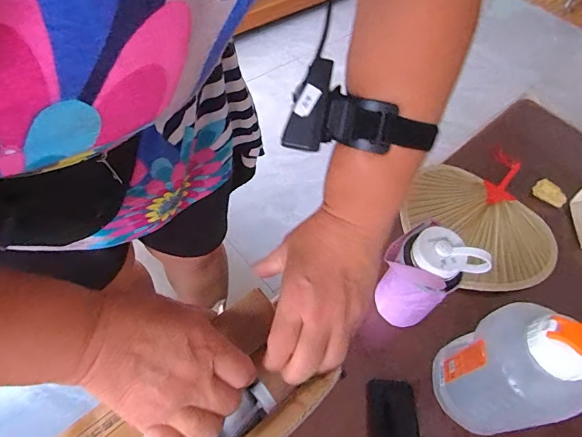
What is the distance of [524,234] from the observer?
0.708m

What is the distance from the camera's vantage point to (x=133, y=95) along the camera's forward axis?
22.6 cm

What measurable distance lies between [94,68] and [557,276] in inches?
32.43

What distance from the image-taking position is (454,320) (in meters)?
0.618

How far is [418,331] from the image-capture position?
61.1 centimetres

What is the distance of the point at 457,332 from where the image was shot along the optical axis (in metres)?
0.609

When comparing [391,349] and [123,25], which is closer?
[123,25]

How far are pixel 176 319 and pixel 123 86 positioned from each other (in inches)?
6.34

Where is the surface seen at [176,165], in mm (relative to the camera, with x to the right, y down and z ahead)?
(-126, -58, 433)

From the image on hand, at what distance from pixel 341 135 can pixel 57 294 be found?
223 mm

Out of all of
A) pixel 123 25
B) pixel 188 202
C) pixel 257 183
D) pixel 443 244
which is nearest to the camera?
pixel 123 25

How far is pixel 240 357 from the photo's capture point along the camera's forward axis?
30.1 cm

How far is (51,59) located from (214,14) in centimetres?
8.6

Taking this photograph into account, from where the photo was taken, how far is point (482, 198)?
29.69 inches

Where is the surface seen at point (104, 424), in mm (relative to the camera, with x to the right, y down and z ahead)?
(-142, 157, 310)

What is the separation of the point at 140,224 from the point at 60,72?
318mm

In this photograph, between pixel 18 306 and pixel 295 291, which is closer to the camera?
pixel 18 306

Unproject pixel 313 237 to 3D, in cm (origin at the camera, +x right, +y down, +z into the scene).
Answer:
(1.8, 1.5, 31.2)

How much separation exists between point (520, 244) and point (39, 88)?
74.9cm

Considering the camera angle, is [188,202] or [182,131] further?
[188,202]

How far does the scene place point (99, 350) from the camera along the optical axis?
0.866 ft

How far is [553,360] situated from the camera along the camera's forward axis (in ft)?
1.279

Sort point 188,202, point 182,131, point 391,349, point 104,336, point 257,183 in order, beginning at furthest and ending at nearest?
point 257,183
point 391,349
point 188,202
point 182,131
point 104,336
